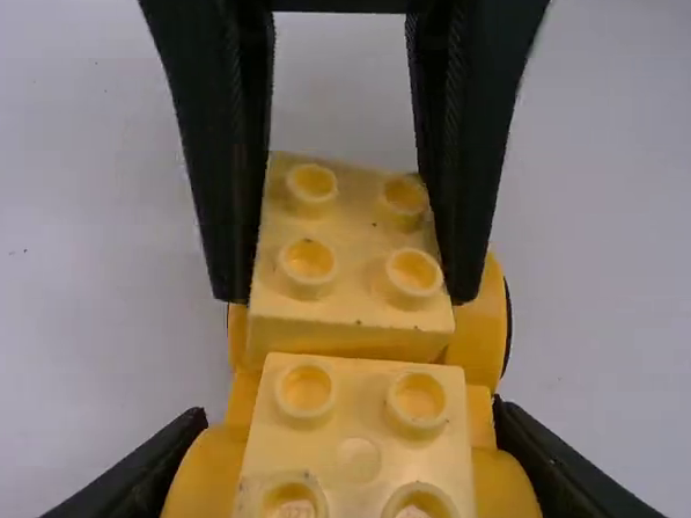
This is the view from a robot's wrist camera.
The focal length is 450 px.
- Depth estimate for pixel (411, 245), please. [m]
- 0.080m
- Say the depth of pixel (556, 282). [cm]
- 13.4cm
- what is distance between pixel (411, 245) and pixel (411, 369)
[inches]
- 0.9in
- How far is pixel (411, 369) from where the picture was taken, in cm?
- 6.8cm
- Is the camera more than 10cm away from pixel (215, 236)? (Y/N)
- N
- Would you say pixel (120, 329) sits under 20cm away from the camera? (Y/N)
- Y
